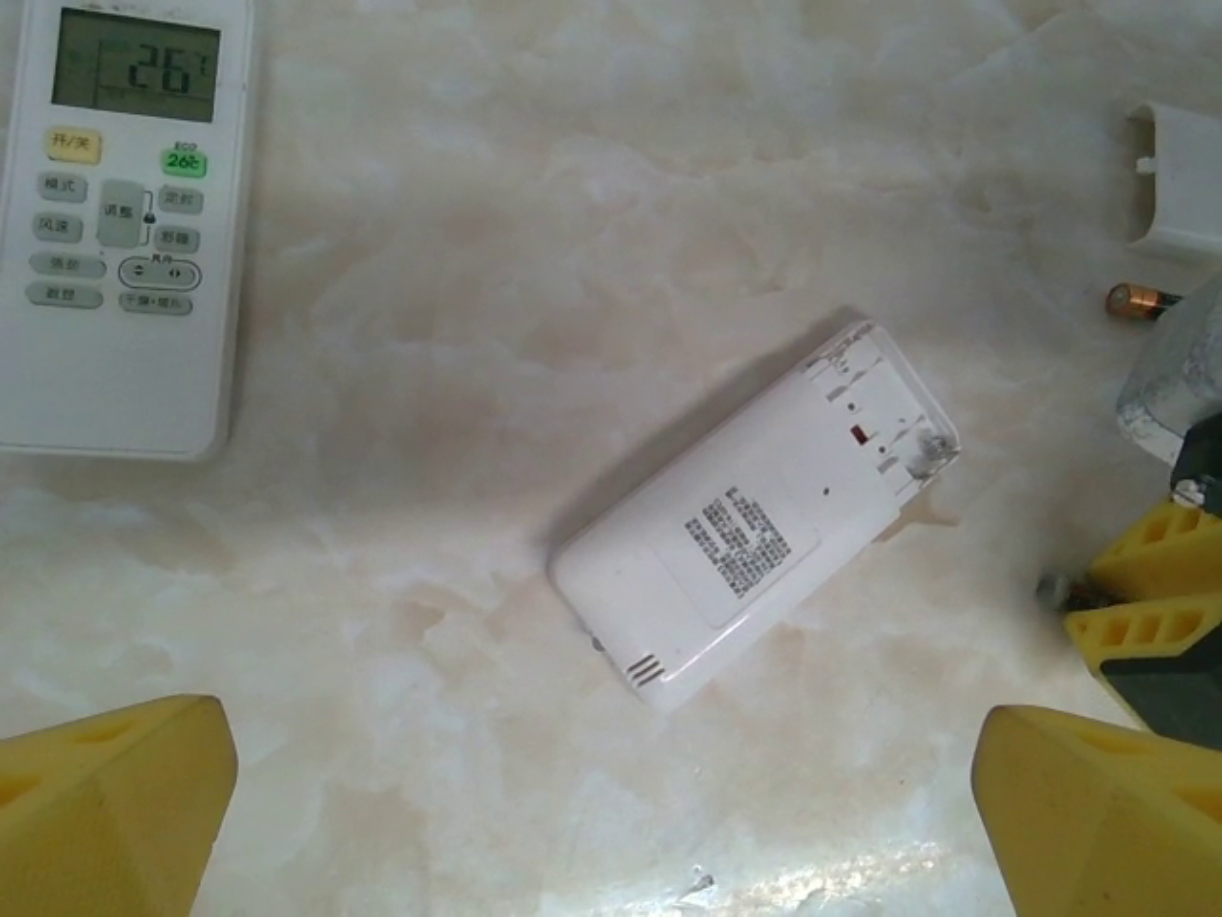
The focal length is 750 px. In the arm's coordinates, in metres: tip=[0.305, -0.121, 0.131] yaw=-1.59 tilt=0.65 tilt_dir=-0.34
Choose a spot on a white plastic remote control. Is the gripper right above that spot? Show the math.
White plastic remote control: at (755, 518)
Spot straight below the gripper: (504, 656)
Gap right in the picture ≈ 0.066 m
Gap up in the picture ≈ 0.038 m
Picture right, in the arm's axes = (cos(yaw), sin(yaw)) = (cos(-1.59), sin(-1.59)) = (-0.019, -1.000)
Picture up, in the arm's axes = (-sin(yaw), cos(yaw)) = (1.000, -0.019)
Move = gap right · picture right + gap up · picture up = 0.066 · (-0.019, -1.000) + 0.038 · (1.000, -0.019) = (0.037, -0.067) m
New position = tip + move = (0.305, -0.121) + (0.037, -0.067) = (0.342, -0.188) m
Distance to move = √(0.037² + (-0.067)²) = 0.077 m
Lined up (within 0.02 m)? 0.077 ≥ 0.02, so no
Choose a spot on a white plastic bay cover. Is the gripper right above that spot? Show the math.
White plastic bay cover: at (1175, 182)
Spot straight below the gripper: (504, 656)
Gap right in the picture ≈ 0.237 m
Gap up in the picture ≈ 0.165 m
Picture right, in the arm's axes = (cos(yaw), sin(yaw)) = (cos(-1.59), sin(-1.59)) = (-0.019, -1.000)
Picture up, in the arm's axes = (-sin(yaw), cos(yaw)) = (1.000, -0.019)
Move = gap right · picture right + gap up · picture up = 0.237 · (-0.019, -1.000) + 0.165 · (1.000, -0.019) = (0.160, -0.240) m
New position = tip + move = (0.305, -0.121) + (0.160, -0.240) = (0.465, -0.361) m
Distance to move = √(0.160² + (-0.240)²) = 0.288 m
Lined up (within 0.02 m)? 0.288 ≥ 0.02, so no
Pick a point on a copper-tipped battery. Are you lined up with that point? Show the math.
Copper-tipped battery: at (1140, 298)
Spot straight below the gripper: (504, 656)
Gap right in the picture ≈ 0.214 m
Gap up in the picture ≈ 0.117 m
Picture right, in the arm's axes = (cos(yaw), sin(yaw)) = (cos(-1.59), sin(-1.59)) = (-0.019, -1.000)
Picture up, in the arm's axes = (-sin(yaw), cos(yaw)) = (1.000, -0.019)
Move = gap right · picture right + gap up · picture up = 0.214 · (-0.019, -1.000) + 0.117 · (1.000, -0.019) = (0.113, -0.216) m
New position = tip + move = (0.305, -0.121) + (0.113, -0.216) = (0.418, -0.337) m
Distance to move = √(0.113² + (-0.216)²) = 0.244 m
Lined up (within 0.02 m)? 0.244 ≥ 0.02, so no
